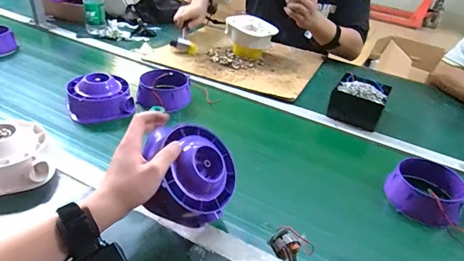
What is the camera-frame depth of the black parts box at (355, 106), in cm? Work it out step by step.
Opposite edges: (331, 92), (383, 109)
Physical span parallel to the image plane ≈ 13.0 cm
Span in the image = √((383 - 331)² + (109 - 92)²) = 55 px
Focal length ≈ 350 px
Distance = focal length · physical span / span in the image = 350 · 13.0 / 55 = 82.7 cm
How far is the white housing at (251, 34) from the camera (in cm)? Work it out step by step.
Opposite edges: (225, 19), (277, 33)
Physical span parallel to the image plane ≈ 16.6 cm
Span in the image = √((277 - 225)² + (33 - 19)²) = 54 px
Distance = focal length · physical span / span in the image = 350 · 16.6 / 54 = 107.6 cm
